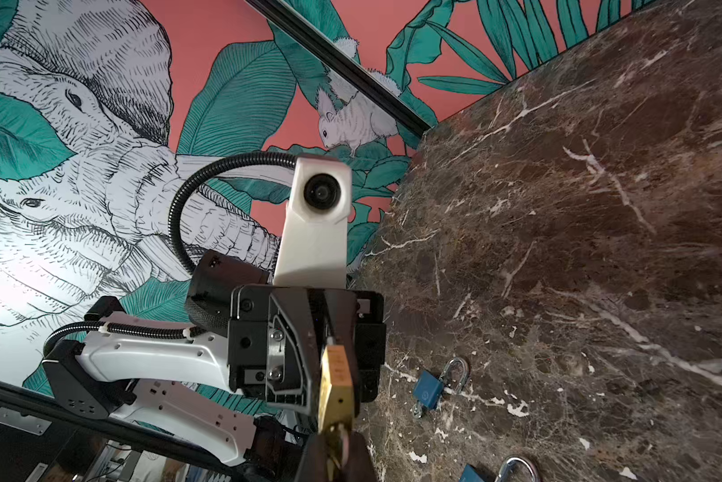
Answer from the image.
**Need to align with the key seen at 336,442: what's my horizontal and vertical correction? I need it in inches.**
About 0.1 in right and 0.4 in up.

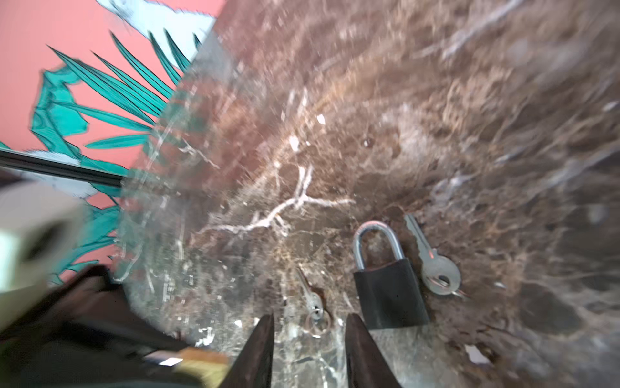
**Need to align with the black padlock seen at 389,295: what's my horizontal and vertical correction? I need it in inches.**
About 1.6 in right and 0.0 in up.

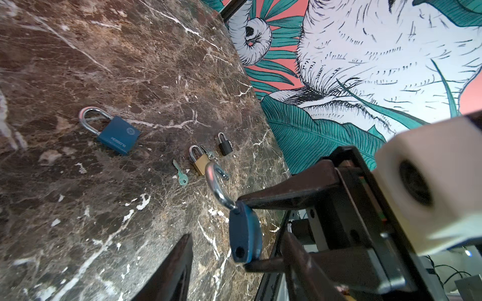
**Need to align with the padlock seen at 118,135: what's my horizontal and vertical correction? I need it in inches.**
About 5.6 in left and 0.1 in up.

